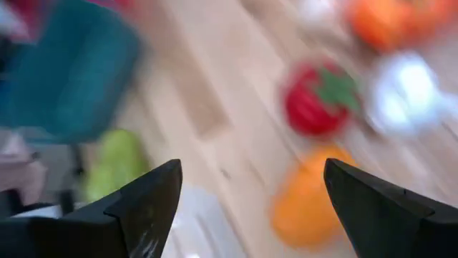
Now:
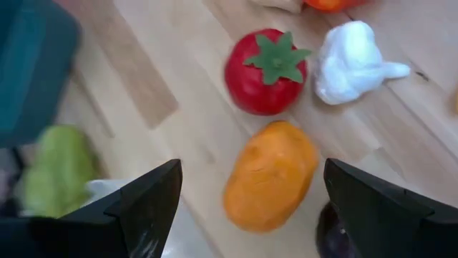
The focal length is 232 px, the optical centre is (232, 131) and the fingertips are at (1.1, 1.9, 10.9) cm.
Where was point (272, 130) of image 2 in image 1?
[320, 152]
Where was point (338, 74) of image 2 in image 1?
[391, 103]
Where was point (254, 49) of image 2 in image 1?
[315, 77]
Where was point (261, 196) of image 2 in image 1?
[310, 211]
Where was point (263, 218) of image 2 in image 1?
[311, 233]
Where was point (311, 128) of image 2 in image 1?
[359, 153]
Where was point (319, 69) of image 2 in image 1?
[370, 98]
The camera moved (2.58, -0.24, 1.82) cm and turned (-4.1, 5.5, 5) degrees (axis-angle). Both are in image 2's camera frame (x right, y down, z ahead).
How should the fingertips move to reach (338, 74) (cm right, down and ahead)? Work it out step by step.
Same point in image 1: (391, 103)
Lens distortion: small, but the shift is too small to rely on once the turn is undone
Depth by eye ≈ 16.7 cm
Right of the camera = (x − centre x) × depth ÷ focal length = (338 − 232) × 16.7 ÷ 232 = 7.6 cm
Down from the camera = (y − centre y) × depth ÷ focal length = (74 − 131) × 16.7 ÷ 232 = -4.1 cm
From the fingertips = (right, down, depth) − fingertips = (7.6, -4.1, 16.7) − (1.1, 1.9, 10.9) = (6.5, -6.0, 5.8) cm
Between the fingers? no
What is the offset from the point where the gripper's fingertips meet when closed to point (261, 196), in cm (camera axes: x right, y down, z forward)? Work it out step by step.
Same point in image 1: (310, 211)
Lens distortion: small
Without the rotation = (310, 211) rotated by (4.1, -5.5, -5) degrees = (290, 185)
Parallax in x = 290 − 261 = 29 px
Pixels from centre = 290 − 232 = 58 px
Depth = (focal length × move right − pixels from centre × move ahead) ÷ parallax = (232 × 2.58 − 58 × 1.82) ÷ 29 = (598.56 − 105.56) ÷ 29 = 493 ÷ 29 = 17.0 cm
Right of the camera = (x − centre x) × depth ÷ focal length = (261 − 232) × 17.0 ÷ 232 = 2.1 cm
Down from the camera = (y − centre y) × depth ÷ focal length = (196 − 131) × 17.0 ÷ 232 = 4.8 cm
From the fingertips = (right, down, depth) − fingertips = (2.1, 4.8, 17.0) − (1.1, 1.9, 10.9) = (1.0, 2.9, 6.1) cm
Between the fingers? no
